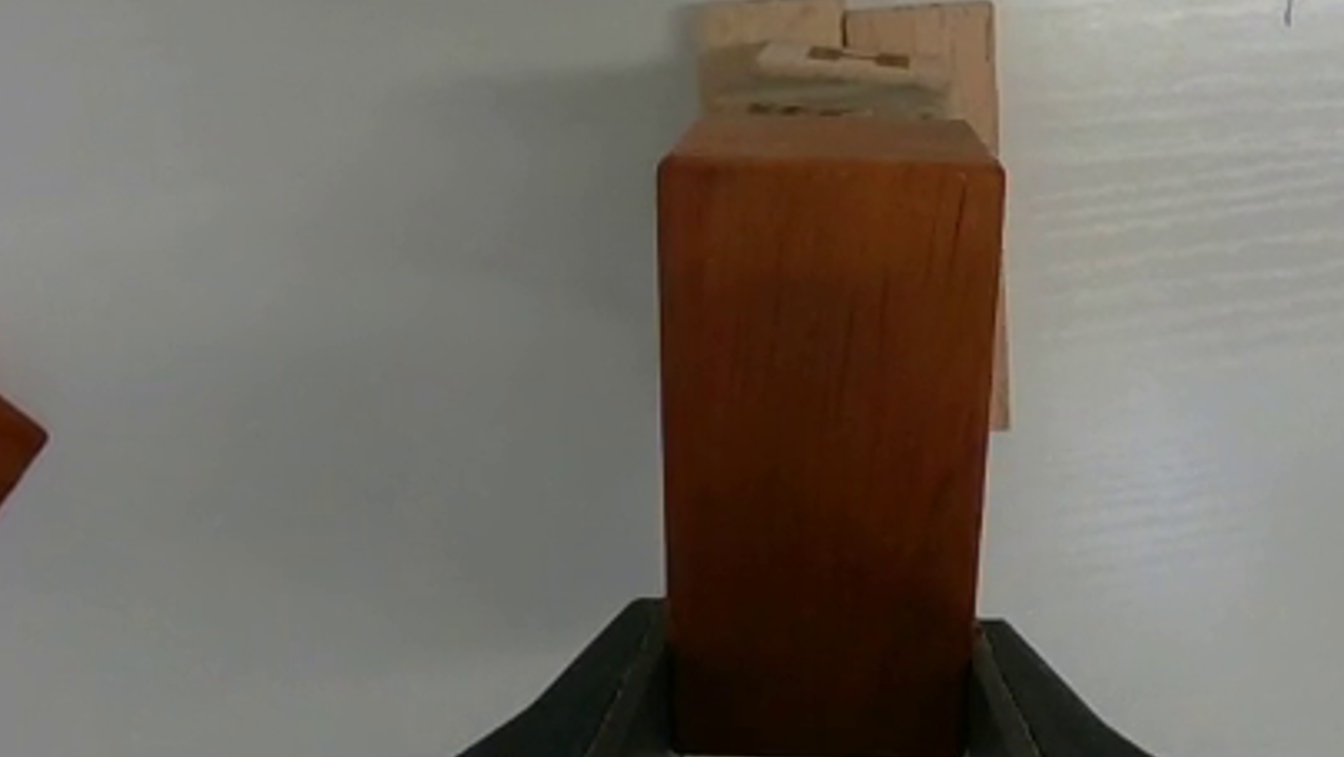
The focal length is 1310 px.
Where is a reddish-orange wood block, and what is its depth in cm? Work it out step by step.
Location: (824, 244)
Edges: (665, 438), (987, 438)
Size in the image = 987 - 665 = 322 px
Real size ≈ 2.8 cm
Depth = focal length · real size / size in the image = 1310 · 2.8 / 322 = 11.4 cm
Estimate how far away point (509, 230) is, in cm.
24.4
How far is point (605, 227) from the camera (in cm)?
24.3
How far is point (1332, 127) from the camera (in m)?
0.23
